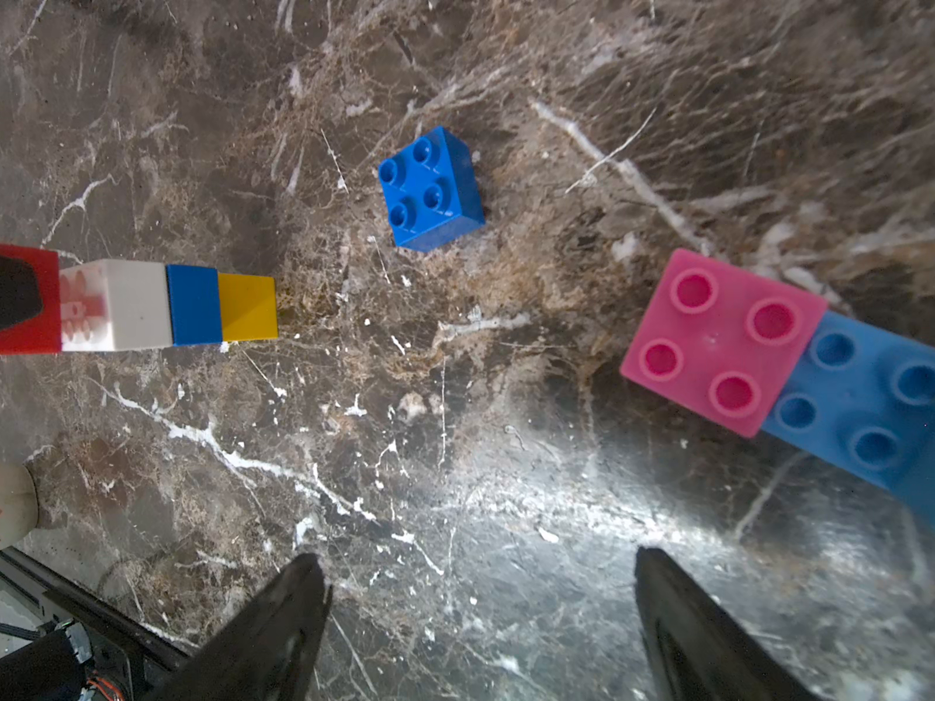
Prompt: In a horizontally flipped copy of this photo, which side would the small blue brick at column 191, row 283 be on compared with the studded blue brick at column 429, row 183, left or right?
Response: right

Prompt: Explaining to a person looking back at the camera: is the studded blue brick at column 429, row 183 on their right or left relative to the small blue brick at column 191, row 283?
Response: left

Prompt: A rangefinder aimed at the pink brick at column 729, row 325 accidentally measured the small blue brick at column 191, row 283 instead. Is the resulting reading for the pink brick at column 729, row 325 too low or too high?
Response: too high

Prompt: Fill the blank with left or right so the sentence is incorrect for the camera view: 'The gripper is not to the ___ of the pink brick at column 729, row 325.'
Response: left

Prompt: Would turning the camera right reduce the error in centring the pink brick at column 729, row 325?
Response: yes

